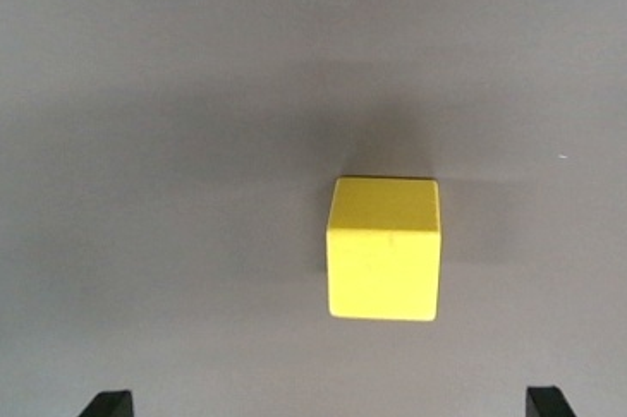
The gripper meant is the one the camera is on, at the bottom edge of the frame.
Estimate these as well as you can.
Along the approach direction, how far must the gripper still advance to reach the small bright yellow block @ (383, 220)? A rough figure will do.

13 centimetres

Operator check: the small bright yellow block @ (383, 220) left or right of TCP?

right

